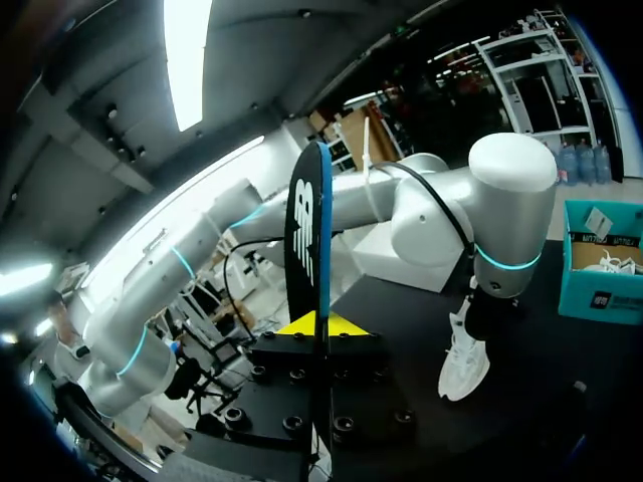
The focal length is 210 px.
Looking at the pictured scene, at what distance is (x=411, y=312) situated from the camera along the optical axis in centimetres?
59.8

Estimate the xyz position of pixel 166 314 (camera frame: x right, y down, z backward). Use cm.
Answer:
(-150.9, 76.3, -155.5)

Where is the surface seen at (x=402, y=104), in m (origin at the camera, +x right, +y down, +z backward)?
(1.371, -2.236, -2.941)

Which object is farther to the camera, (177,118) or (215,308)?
(215,308)

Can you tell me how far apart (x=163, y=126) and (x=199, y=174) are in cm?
153.2

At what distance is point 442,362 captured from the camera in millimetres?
392

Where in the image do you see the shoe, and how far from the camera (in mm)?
[464, 363], 302 mm

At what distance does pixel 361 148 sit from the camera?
3440 millimetres

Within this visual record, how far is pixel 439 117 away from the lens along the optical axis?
2.870m

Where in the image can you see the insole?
(312,222)

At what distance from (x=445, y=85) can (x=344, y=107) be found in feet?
8.200

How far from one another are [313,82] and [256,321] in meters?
4.457

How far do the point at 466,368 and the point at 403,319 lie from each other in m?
0.304

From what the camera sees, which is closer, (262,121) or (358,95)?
(358,95)

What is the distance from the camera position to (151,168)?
3.183 metres

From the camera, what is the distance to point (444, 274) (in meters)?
0.595

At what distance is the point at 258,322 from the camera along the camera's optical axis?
256.0 cm

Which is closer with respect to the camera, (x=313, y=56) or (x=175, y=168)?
(x=313, y=56)

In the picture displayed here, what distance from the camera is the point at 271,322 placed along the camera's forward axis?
2.320m
